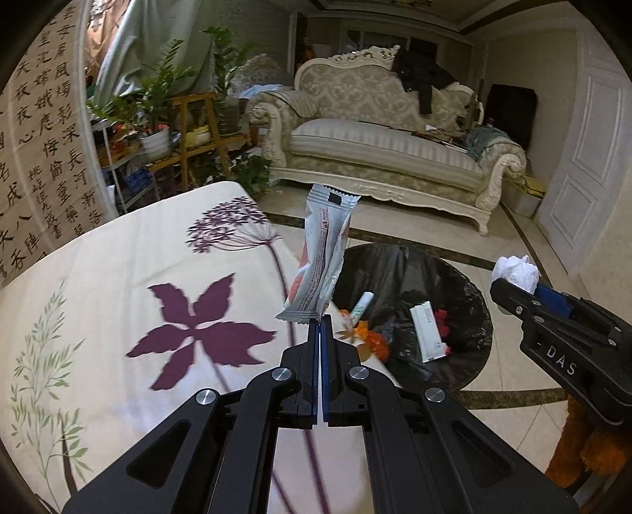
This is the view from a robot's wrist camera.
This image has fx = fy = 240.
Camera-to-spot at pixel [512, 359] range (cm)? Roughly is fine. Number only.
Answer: 78
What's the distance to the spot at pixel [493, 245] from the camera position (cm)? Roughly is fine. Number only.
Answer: 139
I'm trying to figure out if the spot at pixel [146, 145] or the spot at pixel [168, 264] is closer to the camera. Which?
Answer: spot at pixel [168, 264]
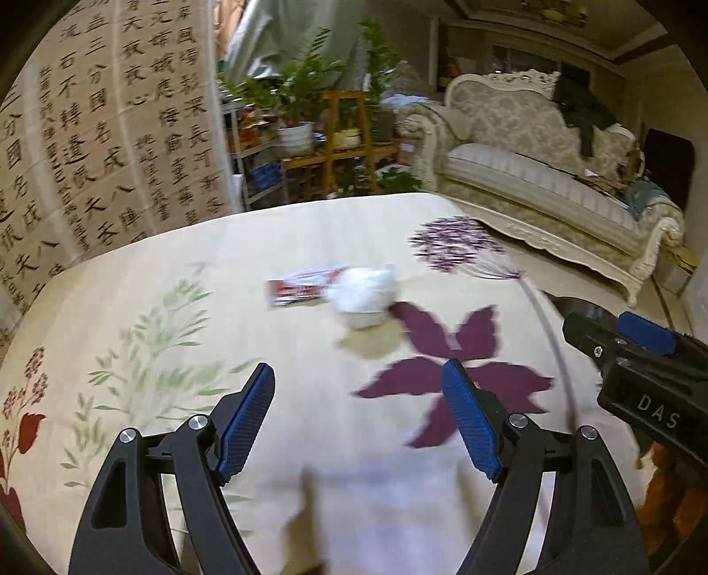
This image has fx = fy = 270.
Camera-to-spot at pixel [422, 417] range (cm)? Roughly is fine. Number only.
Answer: 15
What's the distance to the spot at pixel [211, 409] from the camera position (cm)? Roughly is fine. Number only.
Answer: 15
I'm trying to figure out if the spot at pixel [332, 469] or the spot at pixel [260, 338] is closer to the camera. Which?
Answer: spot at pixel [332, 469]
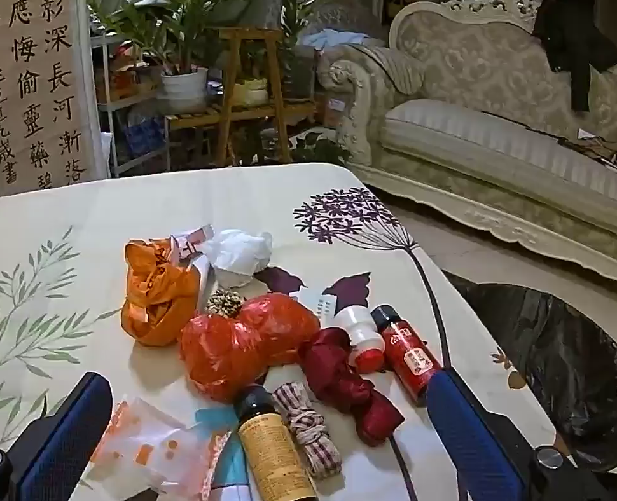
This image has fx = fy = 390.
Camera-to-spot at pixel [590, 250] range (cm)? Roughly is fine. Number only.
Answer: 133
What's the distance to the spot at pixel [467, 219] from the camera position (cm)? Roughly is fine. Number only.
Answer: 158
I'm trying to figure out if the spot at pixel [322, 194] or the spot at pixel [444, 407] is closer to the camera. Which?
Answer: spot at pixel [444, 407]
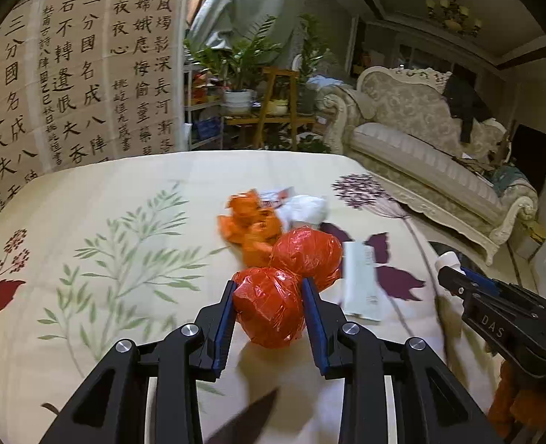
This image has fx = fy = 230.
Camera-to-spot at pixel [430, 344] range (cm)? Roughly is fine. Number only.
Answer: 14
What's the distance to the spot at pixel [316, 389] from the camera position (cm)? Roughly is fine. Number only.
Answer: 12
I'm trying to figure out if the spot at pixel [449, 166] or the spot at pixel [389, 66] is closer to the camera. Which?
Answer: spot at pixel [449, 166]
